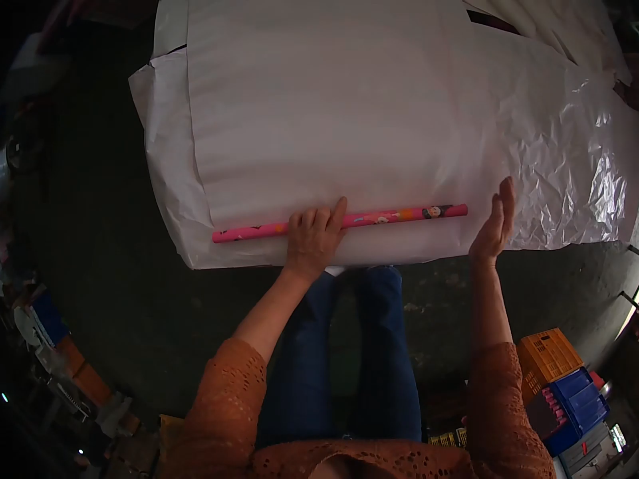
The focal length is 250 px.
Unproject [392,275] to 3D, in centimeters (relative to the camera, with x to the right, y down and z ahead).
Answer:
(25.8, 13.0, 83.8)

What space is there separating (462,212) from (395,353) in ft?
1.29

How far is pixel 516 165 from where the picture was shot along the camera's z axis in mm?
332

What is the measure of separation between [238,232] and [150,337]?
1.56 m

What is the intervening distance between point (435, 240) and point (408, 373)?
33.8 centimetres

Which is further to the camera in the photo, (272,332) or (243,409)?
(272,332)

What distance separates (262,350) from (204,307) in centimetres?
134.4

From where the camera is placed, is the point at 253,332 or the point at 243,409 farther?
the point at 253,332

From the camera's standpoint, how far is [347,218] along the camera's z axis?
0.40m

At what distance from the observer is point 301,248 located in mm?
390

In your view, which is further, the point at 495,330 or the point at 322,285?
the point at 322,285

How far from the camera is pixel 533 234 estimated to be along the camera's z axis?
0.38m

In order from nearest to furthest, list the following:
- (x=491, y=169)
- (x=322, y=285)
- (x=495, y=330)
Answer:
(x=495, y=330) → (x=491, y=169) → (x=322, y=285)

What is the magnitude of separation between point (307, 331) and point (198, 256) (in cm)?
32.8

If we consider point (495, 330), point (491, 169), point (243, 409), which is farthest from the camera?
point (491, 169)

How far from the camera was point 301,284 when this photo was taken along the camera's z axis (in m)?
0.40

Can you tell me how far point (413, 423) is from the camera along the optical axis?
41.1cm

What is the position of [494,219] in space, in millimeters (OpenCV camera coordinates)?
(262, -30, 300)

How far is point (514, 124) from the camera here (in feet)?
1.00

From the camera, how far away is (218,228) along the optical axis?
44.3 cm

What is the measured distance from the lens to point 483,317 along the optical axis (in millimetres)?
294

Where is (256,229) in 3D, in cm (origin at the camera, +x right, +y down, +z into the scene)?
(-11.1, -1.7, 42.6)

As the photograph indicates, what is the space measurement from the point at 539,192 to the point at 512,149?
0.12m
